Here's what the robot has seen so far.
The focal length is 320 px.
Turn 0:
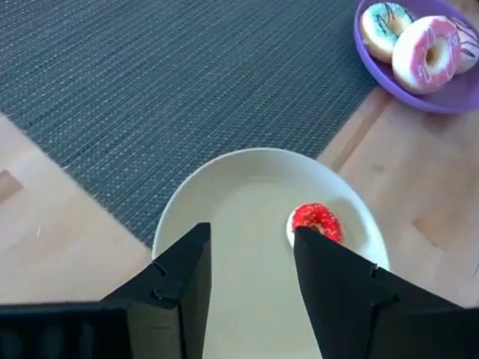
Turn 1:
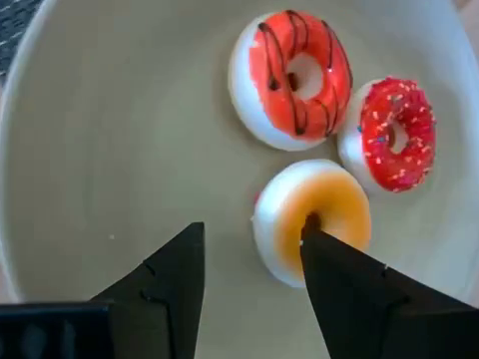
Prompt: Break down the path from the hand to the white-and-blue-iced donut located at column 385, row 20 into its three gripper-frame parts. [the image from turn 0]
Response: 0.179 metres to the right, 0.108 metres up, 0.336 metres forward

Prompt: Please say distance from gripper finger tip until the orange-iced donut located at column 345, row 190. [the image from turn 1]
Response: 0.040 metres

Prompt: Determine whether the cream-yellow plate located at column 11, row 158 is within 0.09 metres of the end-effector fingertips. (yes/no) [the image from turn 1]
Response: yes

